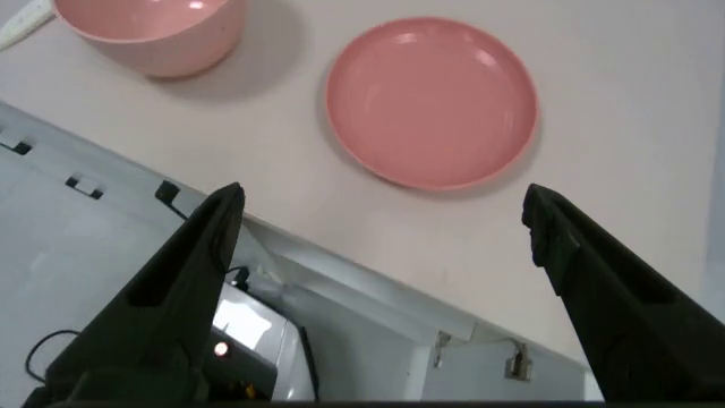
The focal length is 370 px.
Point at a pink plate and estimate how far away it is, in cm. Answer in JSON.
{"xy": [432, 94], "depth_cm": 32.6}
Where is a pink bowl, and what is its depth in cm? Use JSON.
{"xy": [164, 37], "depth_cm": 26.7}
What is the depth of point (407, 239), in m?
0.276
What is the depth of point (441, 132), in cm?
31.4
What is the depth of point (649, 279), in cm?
8.0
